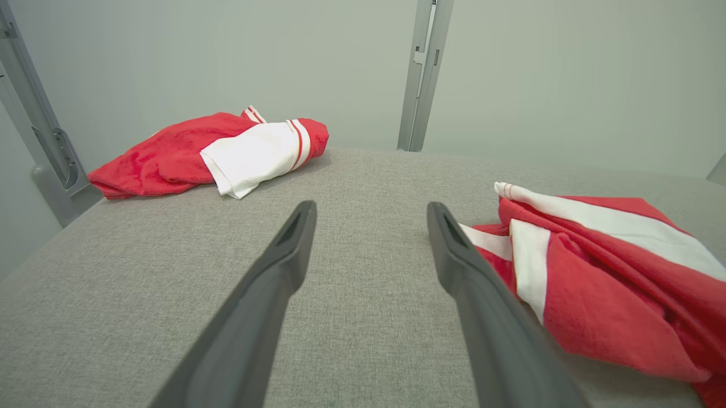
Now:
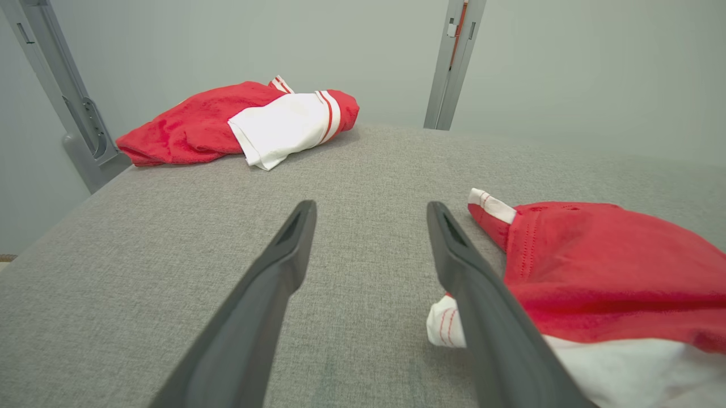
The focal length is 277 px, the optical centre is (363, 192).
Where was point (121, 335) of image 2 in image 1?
[91, 369]
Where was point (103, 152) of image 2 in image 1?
[74, 182]
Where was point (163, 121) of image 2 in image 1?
[135, 154]
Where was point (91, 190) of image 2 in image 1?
[62, 224]
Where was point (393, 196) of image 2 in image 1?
[360, 219]
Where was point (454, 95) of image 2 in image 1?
[423, 117]
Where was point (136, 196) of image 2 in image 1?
[107, 230]
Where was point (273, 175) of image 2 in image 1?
[245, 203]
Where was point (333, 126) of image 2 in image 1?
[304, 153]
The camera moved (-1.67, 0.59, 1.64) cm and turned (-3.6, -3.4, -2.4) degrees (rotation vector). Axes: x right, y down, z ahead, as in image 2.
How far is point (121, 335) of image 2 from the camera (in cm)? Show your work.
Match in image 1: (91, 369)
Lens distortion: too large to triangulate
Depth by eye ≈ 16.1 cm
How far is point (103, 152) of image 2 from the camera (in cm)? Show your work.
Match in image 1: (74, 182)
Lens distortion: too large to triangulate
Depth by eye ≈ 84.8 cm
